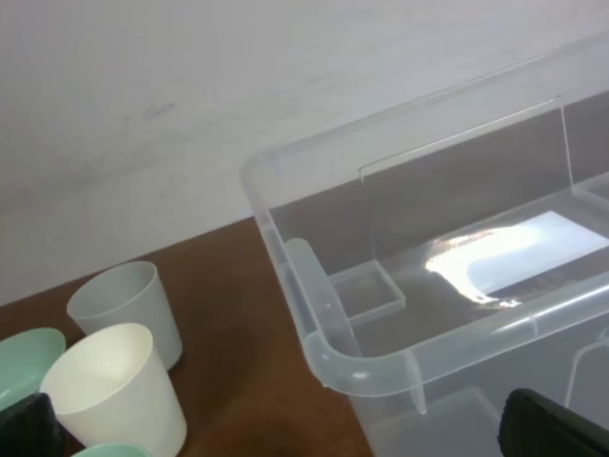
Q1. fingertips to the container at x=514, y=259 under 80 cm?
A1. yes

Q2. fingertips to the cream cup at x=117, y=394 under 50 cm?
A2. yes

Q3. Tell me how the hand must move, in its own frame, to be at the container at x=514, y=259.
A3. right: 19.1 cm / down: 10.3 cm / forward: 27.4 cm

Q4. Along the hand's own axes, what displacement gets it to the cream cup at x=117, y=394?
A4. left: 9.5 cm / down: 11.7 cm / forward: 13.0 cm

